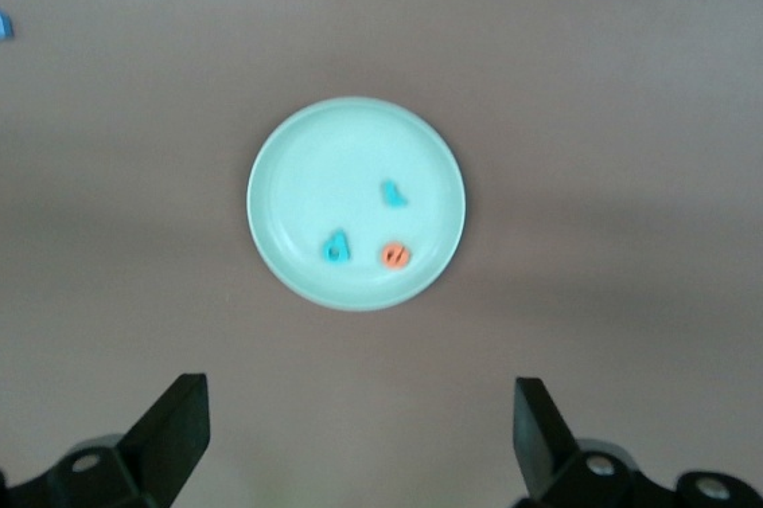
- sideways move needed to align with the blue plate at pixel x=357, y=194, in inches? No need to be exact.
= 1 left
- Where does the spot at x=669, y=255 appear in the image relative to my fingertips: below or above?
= above
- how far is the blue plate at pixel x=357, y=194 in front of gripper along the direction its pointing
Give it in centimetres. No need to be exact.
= 33
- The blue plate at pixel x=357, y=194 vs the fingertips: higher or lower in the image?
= higher
